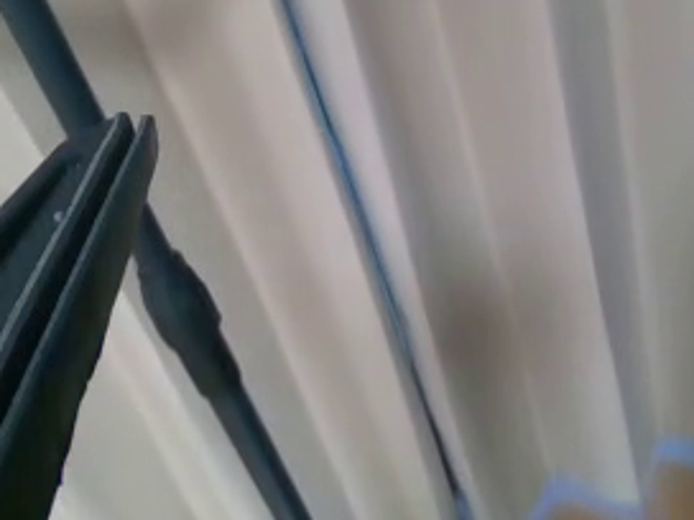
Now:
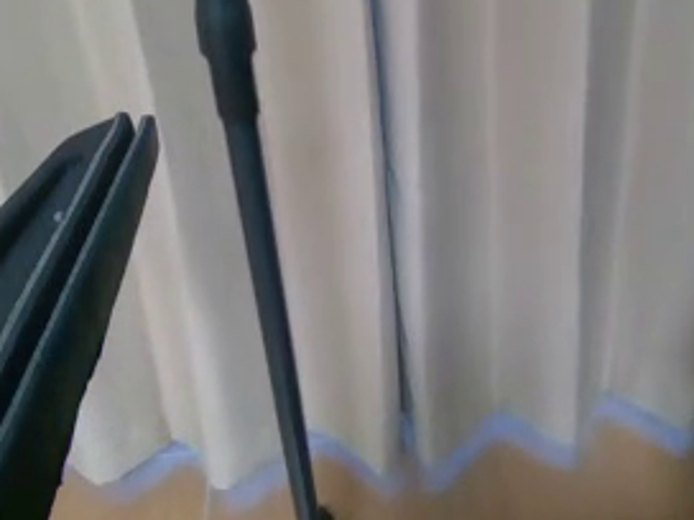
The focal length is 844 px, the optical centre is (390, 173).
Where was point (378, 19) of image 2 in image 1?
[343, 159]
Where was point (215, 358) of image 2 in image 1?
[253, 505]
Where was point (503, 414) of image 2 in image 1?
[560, 476]
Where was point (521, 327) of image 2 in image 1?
[560, 398]
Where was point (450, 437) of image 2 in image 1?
[510, 514]
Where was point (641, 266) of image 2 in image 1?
[671, 312]
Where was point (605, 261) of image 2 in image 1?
[633, 319]
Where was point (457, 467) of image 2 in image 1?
out of view
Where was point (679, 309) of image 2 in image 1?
out of view
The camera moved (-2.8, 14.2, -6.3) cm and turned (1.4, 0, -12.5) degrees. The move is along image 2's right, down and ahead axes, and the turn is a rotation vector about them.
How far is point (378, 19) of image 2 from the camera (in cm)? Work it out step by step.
Same point in image 1: (343, 159)
Lens distortion: small
Without the rotation = (343, 159) rotated by (-1.4, 0, 12.5) degrees = (345, 170)
Shift in y = 170 - 19 = 151 px
Pixels from centre = 170 - 173 = -3 px
Depth = (focal length * move down - pixels from centre * move ahead) / shift = (844 * 14.2 - (-3) * (-6.3)) / 151 = (11984.8 - 18.9) / 151 = 11965.9 / 151 = 79.2 cm
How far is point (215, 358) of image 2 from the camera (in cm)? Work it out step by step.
Same point in image 1: (253, 505)
Lens distortion: small
Without the rotation = (253, 505) rotated by (-1.4, 0, 12.5) degrees = (180, 491)
Shift in y = 491 - 358 = 133 px
Pixels from centre = 491 - 173 = 318 px
Depth = (focal length * move down - pixels from centre * move ahead) / shift = (844 * 14.2 - 318 * (-6.3)) / 133 = (11984.8 - (-2003.4)) / 133 = 13988.2 / 133 = 105.2 cm
